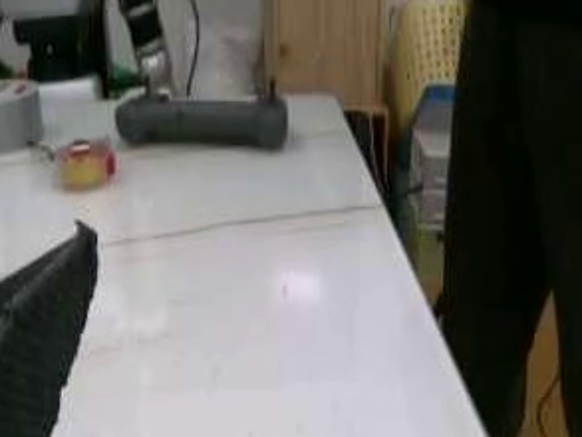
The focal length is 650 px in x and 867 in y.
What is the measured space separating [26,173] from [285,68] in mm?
1621

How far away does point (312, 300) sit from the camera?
1.641ft

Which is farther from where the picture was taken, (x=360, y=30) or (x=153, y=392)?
(x=360, y=30)

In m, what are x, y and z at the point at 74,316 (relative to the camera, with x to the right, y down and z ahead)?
(-0.037, 0.013, 0.109)

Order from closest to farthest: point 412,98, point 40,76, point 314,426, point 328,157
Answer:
point 314,426 → point 328,157 → point 40,76 → point 412,98

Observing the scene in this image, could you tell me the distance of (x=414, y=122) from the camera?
7.402ft

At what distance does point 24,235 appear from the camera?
1.952ft

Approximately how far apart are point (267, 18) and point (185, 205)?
177.6 centimetres

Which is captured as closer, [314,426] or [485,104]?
[314,426]

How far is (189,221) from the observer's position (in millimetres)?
619

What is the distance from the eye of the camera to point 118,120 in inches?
30.83

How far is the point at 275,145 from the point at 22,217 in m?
0.291

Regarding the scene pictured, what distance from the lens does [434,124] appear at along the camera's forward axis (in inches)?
86.91

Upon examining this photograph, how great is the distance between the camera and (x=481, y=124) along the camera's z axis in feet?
2.759

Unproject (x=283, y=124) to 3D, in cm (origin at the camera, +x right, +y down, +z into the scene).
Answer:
(-1.0, -8.4, 76.7)

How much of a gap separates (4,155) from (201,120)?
0.238 m

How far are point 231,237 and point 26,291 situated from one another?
497 millimetres

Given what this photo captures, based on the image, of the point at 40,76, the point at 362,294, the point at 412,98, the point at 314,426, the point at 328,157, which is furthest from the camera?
the point at 412,98

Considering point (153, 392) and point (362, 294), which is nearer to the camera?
point (153, 392)

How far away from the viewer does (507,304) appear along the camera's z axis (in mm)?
906

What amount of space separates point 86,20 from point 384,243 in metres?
0.688

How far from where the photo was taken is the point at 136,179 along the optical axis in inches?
27.93

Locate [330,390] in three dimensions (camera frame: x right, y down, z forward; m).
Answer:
(0.026, 0.083, 0.412)
